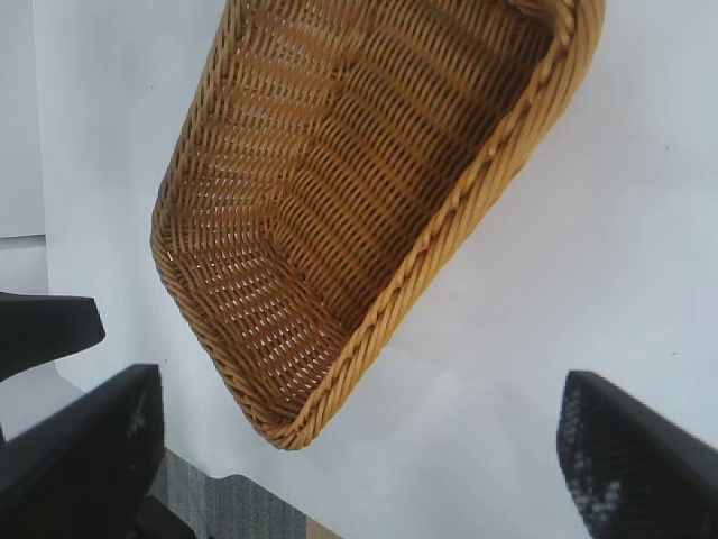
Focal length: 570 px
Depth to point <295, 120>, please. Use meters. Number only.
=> 0.362
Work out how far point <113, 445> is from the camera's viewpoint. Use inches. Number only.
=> 3.9
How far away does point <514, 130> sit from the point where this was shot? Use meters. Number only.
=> 0.212
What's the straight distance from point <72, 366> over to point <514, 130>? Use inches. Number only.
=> 23.9
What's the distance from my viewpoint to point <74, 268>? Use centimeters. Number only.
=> 63.2
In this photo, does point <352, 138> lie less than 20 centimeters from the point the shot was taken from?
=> no
